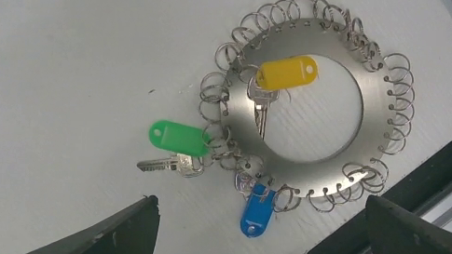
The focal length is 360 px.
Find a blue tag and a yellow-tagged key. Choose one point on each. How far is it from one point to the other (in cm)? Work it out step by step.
Blue tag: pixel (258, 209), depth ~ 29.3 cm
Yellow-tagged key: pixel (295, 72), depth ~ 28.2 cm
Offset across the image ~ 11.2 cm
Depth offset = 29.3 - 28.2 = 1.1 cm
Straight-line distance = sqrt(offset across the image**2 + depth offset**2) = sqrt(11.2**2 + 1.1**2) = 11.3 cm
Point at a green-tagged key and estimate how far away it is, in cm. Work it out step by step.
Location: (173, 137)
Edges: (149, 131), (206, 145)
Size in pixels = sqrt((206 - 149)**2 + (145 - 131)**2) = 59 px
Physical size ~ 4.6 cm
Depth = focal length * physical size / size in pixels = 360 * 4.6 / 59 = 28.1 cm
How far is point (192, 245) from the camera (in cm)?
30.1
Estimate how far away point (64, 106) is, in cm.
27.8
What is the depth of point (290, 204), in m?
0.299
